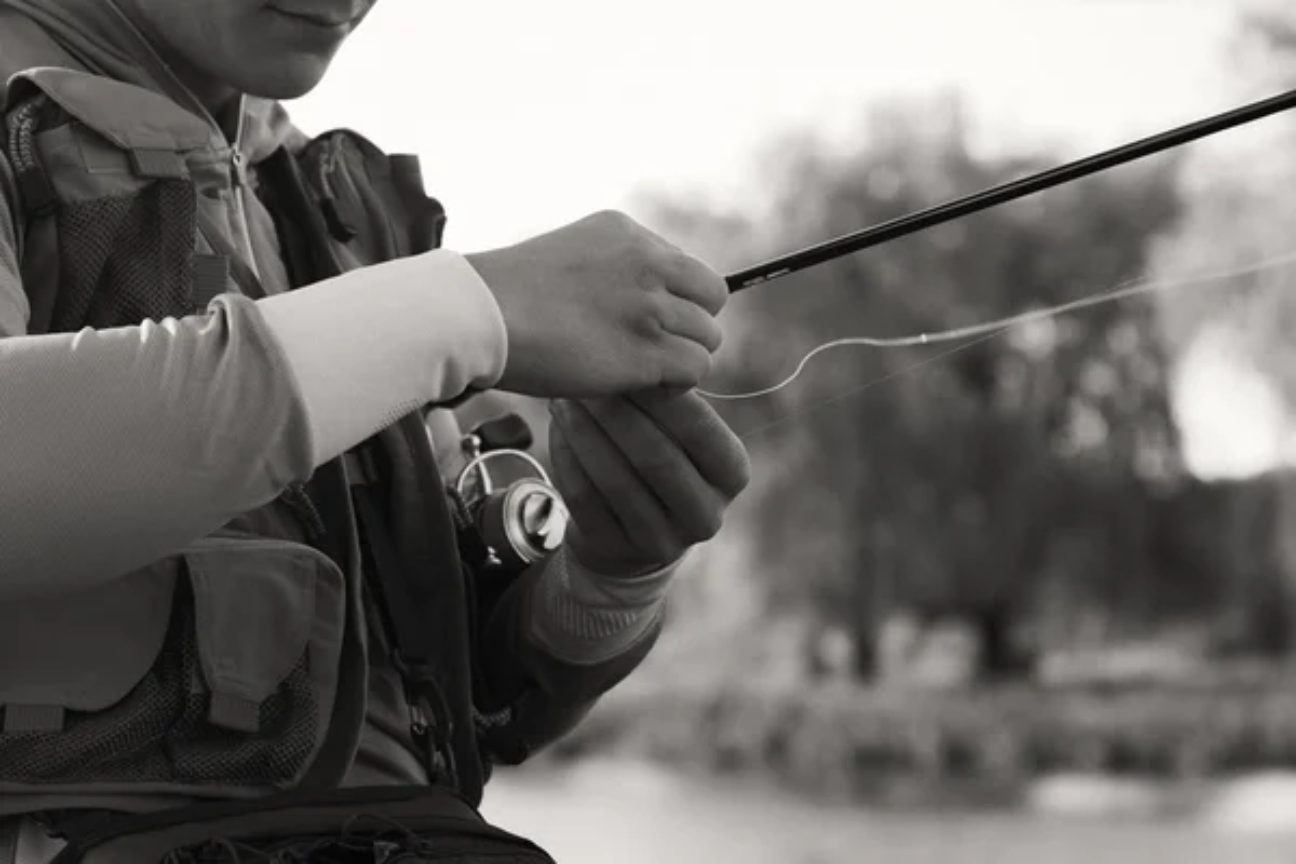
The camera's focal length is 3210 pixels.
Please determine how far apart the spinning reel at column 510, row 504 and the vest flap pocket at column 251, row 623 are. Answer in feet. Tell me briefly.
Roughly 0.9 ft in a straight line.
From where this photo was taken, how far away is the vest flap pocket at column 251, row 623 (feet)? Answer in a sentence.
The depth is 4.9 ft.
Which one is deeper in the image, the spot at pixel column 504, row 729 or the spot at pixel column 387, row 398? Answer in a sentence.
The spot at pixel column 504, row 729 sits farther back.
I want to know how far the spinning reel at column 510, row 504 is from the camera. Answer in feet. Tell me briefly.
Maybe 5.7 ft.
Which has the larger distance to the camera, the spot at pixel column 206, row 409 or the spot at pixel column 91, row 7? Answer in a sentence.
The spot at pixel column 91, row 7 is more distant.
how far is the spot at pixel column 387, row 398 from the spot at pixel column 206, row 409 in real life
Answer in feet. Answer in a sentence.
That's roughly 0.3 ft.
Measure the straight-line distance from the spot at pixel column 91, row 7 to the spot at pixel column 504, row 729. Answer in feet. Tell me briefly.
Looks like 1.5 ft.
